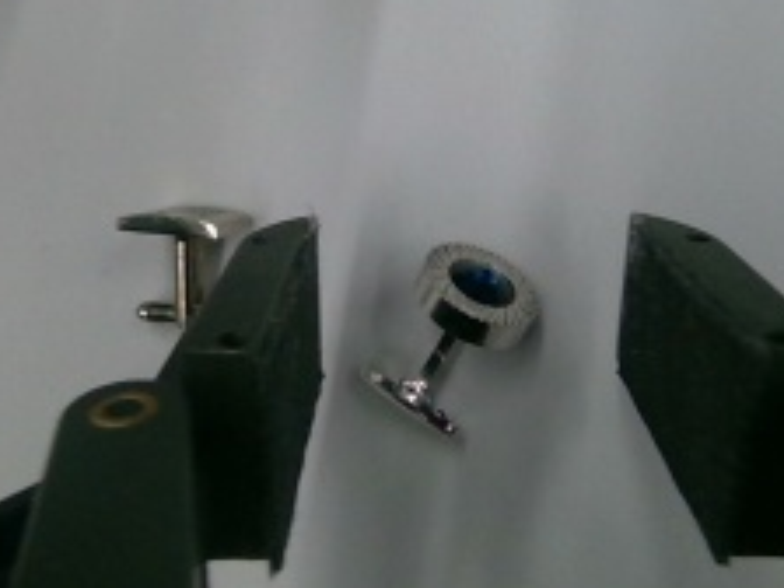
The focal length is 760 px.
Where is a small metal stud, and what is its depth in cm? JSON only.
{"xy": [474, 292], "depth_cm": 12.1}
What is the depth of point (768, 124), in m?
0.123
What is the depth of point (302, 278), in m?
0.091
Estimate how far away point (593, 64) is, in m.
0.128
